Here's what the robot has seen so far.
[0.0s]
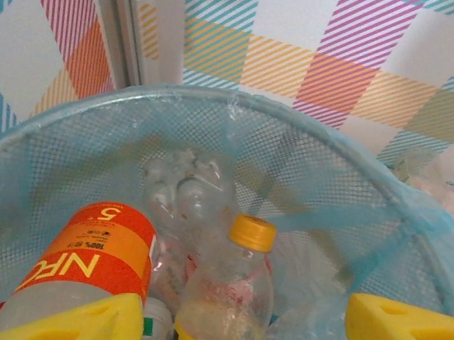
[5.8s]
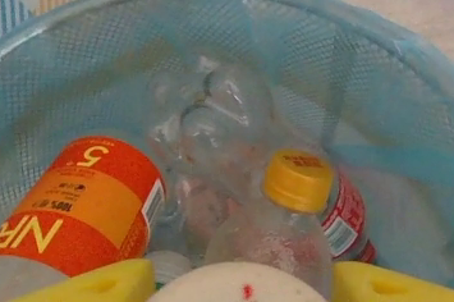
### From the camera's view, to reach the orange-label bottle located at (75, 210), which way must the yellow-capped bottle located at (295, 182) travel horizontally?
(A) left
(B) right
A

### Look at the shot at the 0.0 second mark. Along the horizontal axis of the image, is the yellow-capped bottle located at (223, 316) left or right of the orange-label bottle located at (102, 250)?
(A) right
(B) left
A

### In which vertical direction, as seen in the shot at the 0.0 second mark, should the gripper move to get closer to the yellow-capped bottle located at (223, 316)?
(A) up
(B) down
B

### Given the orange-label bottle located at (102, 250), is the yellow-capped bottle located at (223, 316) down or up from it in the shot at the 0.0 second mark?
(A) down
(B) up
A

